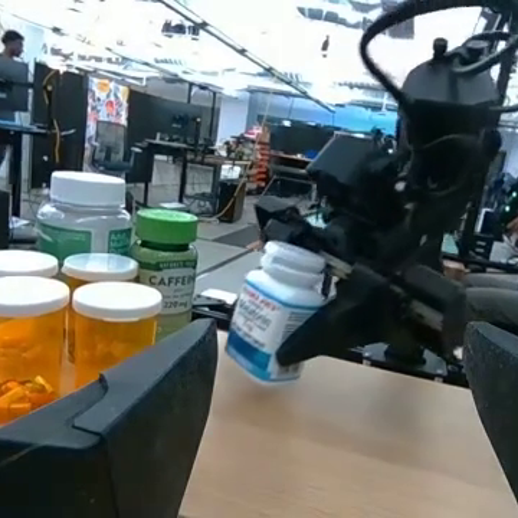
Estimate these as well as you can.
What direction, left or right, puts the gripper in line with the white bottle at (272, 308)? left
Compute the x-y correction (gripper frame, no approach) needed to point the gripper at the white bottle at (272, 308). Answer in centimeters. left by 3.2 cm, down by 6.9 cm
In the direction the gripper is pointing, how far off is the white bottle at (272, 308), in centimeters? 16.4 cm
